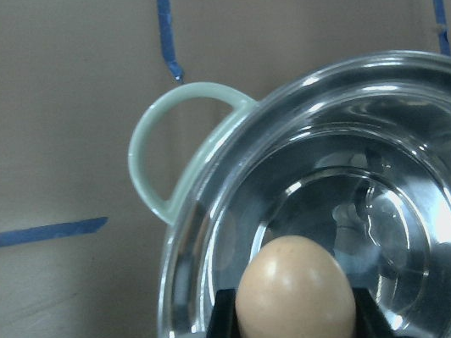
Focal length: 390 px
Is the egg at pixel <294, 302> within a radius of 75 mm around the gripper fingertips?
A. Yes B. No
A
